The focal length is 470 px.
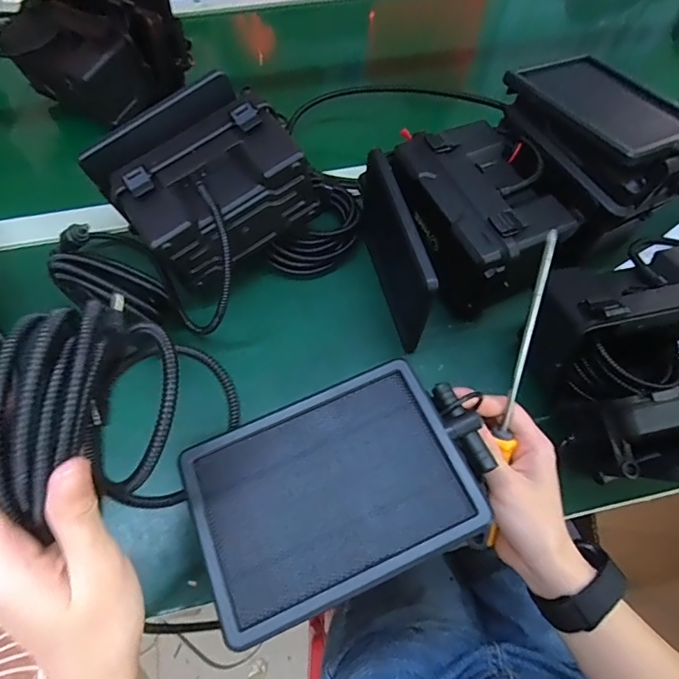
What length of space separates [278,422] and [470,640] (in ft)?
1.15

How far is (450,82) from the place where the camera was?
1.03 m

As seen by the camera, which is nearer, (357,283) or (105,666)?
(105,666)

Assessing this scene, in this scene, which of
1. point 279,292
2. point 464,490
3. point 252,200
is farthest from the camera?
point 279,292

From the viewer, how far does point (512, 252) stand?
0.41 metres

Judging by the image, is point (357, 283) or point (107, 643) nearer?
point (107, 643)

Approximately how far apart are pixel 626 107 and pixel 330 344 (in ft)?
1.21

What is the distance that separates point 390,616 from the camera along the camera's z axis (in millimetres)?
484

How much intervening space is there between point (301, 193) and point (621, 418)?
33.4 centimetres

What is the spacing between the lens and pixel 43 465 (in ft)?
0.67

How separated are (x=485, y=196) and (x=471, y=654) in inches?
17.29

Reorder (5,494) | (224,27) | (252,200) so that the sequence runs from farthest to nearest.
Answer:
1. (224,27)
2. (252,200)
3. (5,494)

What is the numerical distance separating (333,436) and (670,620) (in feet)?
3.56

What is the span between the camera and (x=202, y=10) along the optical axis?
0.78 metres

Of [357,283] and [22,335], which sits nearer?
[22,335]

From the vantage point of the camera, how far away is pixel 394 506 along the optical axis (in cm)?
28.5

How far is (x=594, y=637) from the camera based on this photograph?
1.090ft

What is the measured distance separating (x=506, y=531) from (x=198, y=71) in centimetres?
108.3

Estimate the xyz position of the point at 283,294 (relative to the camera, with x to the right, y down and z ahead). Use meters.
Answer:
(-0.061, -0.049, 0.516)

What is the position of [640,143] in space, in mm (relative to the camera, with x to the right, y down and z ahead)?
(281, -183, 439)

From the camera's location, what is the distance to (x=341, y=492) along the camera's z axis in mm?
291

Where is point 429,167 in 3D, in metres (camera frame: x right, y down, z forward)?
(0.087, -0.166, 0.455)

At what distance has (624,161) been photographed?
0.41 meters
